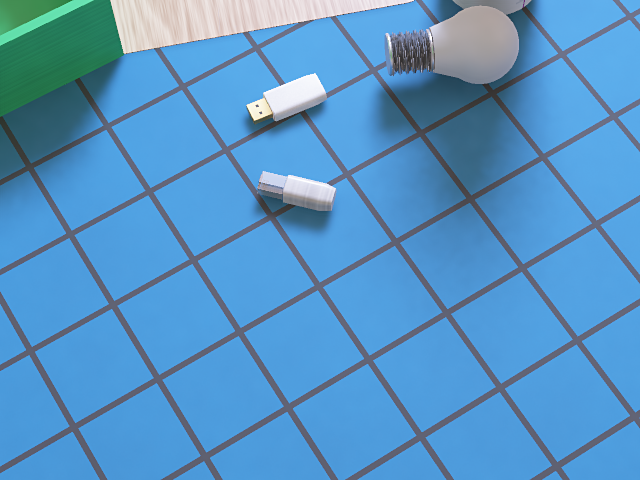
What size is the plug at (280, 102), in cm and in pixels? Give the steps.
Physical span ≈ 4.5 cm
Edge pixels: (250, 115), (321, 86)
Span in pixels = sqrt((321 - 250)^2 + (115 - 86)^2) = 77 px
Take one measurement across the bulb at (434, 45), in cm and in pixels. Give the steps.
Physical span ≈ 7.7 cm
Edge pixels: (384, 45), (518, 45)
Span in pixels = 518 - 384 = 134 px
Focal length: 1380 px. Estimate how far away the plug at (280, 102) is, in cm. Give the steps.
Distance = focal length * physical span / span in pixels = 1380 * 4.5 / 77 = 80.6 cm
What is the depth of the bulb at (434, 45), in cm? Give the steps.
Distance = focal length * physical span / span in pixels = 1380 * 7.7 / 134 = 79.3 cm
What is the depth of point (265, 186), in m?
0.78
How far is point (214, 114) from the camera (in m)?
0.81
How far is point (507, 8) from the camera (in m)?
0.83
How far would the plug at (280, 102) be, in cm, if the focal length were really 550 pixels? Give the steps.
Distance = focal length * physical span / span in pixels = 550 * 4.5 / 77 = 32.1 cm
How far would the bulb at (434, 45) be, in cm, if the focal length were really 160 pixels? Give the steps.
Distance = focal length * physical span / span in pixels = 160 * 7.7 / 134 = 9.2 cm
